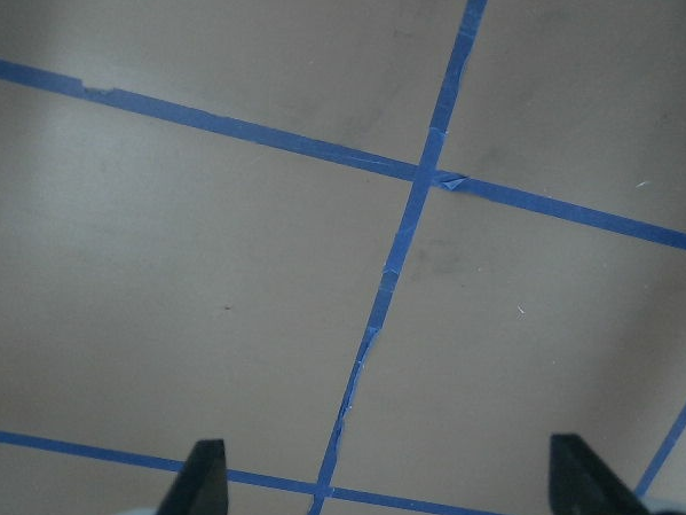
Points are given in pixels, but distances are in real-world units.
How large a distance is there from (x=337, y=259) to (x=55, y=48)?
0.607 ft

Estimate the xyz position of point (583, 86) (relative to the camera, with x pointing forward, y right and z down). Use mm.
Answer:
(289, 131, -93)

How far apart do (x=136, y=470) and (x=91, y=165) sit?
21.3 cm

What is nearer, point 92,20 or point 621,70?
point 92,20

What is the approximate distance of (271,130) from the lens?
289mm

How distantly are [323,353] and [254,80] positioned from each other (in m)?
0.170

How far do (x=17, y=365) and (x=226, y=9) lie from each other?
9.87 inches

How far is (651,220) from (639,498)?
0.225 m

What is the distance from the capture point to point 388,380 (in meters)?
0.352

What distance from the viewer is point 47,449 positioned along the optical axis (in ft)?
1.177

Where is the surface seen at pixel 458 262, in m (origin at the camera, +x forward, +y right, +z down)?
(0.324, 0.070, 0.003)

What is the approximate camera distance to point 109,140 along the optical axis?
28.7 centimetres

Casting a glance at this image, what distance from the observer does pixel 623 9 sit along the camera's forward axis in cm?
27.6

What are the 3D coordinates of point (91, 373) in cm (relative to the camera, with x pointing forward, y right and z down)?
(33.9, -16.1, 7.4)

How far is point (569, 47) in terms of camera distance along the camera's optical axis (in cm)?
28.1

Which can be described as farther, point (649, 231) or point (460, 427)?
point (460, 427)

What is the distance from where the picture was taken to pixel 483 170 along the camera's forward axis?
30.3 centimetres

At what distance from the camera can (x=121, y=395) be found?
13.63 inches

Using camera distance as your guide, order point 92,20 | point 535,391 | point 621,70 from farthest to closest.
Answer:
1. point 535,391
2. point 621,70
3. point 92,20

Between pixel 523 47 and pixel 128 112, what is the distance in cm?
21.2

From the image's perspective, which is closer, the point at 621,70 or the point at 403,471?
the point at 621,70

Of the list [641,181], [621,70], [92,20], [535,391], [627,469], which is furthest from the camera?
[627,469]

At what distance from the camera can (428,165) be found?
0.301 m
